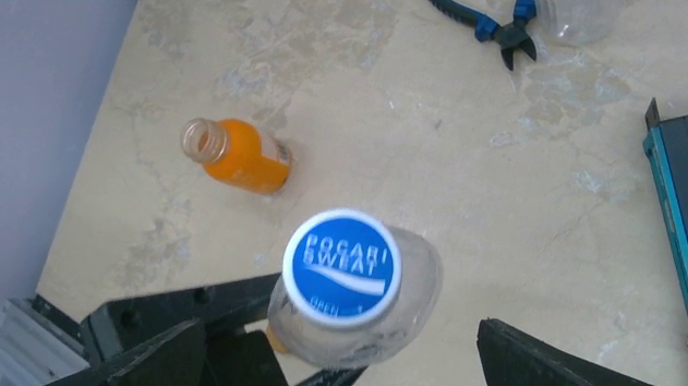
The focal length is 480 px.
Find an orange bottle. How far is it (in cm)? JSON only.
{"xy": [243, 156], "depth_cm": 43.9}
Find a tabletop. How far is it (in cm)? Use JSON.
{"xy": [423, 169], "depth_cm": 44.7}
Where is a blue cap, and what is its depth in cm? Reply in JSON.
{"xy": [341, 266], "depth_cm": 11.5}
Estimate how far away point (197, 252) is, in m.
0.550
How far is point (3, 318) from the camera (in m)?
0.673
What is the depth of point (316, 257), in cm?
11.5
